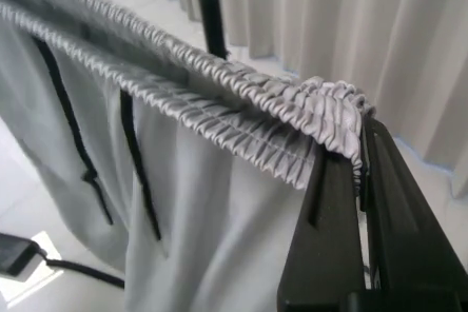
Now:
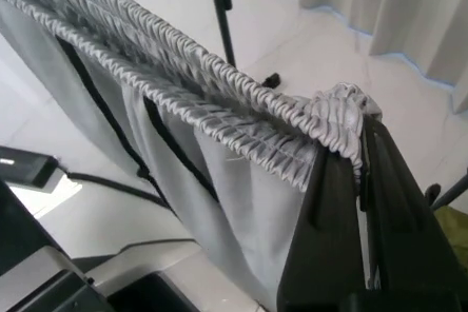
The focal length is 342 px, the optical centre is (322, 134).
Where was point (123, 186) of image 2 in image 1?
[102, 273]
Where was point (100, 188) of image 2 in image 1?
[79, 276]
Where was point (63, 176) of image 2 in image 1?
[42, 263]
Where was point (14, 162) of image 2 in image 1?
out of view
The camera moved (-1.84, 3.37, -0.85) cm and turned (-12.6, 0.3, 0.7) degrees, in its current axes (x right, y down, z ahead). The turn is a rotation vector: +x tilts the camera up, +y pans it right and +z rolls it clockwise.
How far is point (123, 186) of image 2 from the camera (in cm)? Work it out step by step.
Match in image 1: (102, 273)
Lens distortion: small
With the camera's turn undone = (102, 273) rotated by (12.6, -0.3, -0.7) degrees = (114, 194)
Parallax in x = 114 - 123 = -9 px, too small to triangulate
Depth ≈ 109.5 cm
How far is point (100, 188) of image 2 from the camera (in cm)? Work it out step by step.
Match in image 1: (79, 276)
Lens distortion: small
With the camera's turn undone = (79, 276) rotated by (12.6, -0.3, -0.7) degrees = (93, 197)
Parallax in y = 197 - 188 = 9 px, too small to triangulate
Depth ≈ 108.8 cm
